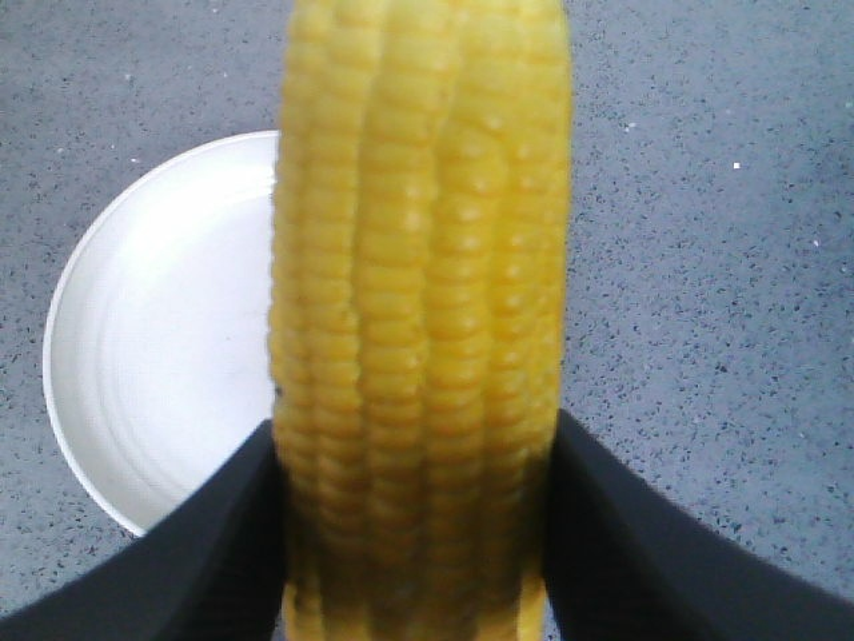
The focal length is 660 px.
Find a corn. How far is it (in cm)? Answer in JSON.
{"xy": [422, 196], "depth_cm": 8.7}
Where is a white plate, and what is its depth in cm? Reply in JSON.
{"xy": [158, 386], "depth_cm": 30.3}
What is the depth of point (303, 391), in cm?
9.5
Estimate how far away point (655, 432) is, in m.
0.30
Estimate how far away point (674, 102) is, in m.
0.37
